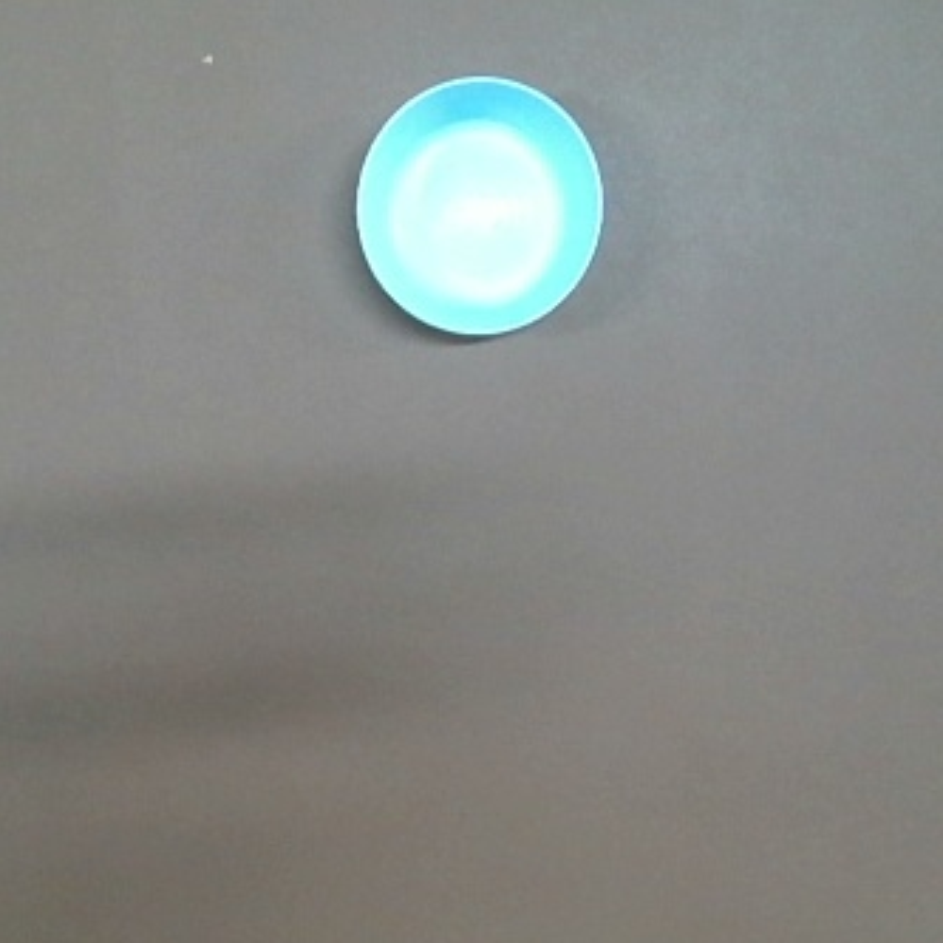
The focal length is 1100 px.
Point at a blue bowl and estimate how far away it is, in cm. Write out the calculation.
Pixel: (477, 196)
Opposite edges: (390, 294), (569, 116)
Size in the image = √((569 - 390)² + (294 - 116)²) = 252 px
Real size ≈ 12.5 cm
Depth = focal length × real size / size in the image = 1100 × 12.5 / 252 = 54.6 cm
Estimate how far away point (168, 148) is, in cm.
56.4
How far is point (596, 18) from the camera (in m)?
0.55
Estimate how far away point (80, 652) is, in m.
0.62
